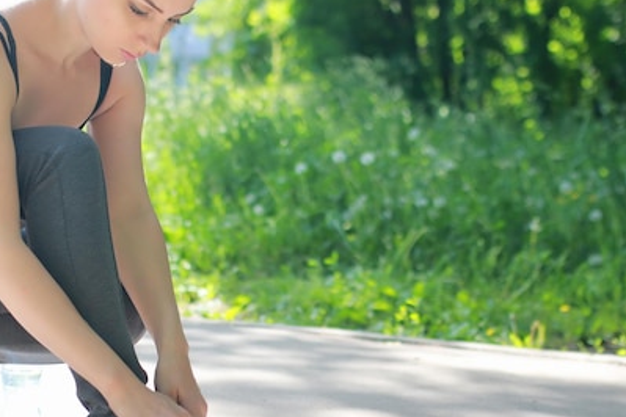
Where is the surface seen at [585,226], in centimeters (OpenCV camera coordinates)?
(116, 8, 562)

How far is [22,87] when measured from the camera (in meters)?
2.47

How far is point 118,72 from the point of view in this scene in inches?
105

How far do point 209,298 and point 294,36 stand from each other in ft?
16.2

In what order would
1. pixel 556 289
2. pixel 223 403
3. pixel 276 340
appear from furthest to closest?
pixel 556 289
pixel 276 340
pixel 223 403

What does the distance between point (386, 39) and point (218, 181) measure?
3.42 m

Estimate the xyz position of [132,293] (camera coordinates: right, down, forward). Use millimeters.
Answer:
(-361, 171, 2600)

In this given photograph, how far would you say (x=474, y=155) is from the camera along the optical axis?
6399 millimetres

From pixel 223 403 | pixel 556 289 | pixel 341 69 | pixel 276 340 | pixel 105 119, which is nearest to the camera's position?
pixel 105 119

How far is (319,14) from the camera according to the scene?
31.3ft

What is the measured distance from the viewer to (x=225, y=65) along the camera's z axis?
1086 centimetres

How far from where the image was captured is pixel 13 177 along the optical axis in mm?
2245

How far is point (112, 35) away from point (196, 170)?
421 centimetres

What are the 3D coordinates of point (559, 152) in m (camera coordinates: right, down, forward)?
(1.26, -0.28, 6.76)

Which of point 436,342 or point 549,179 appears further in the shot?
point 549,179

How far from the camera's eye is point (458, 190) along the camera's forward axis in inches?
234

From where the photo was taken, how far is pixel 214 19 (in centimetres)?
1119

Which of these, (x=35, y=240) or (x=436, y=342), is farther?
(x=436, y=342)

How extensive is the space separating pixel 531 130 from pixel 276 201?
7.82ft

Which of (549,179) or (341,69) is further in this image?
(341,69)

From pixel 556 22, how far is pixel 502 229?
3988 mm

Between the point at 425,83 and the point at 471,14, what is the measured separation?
577mm

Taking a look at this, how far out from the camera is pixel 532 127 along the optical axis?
812 cm
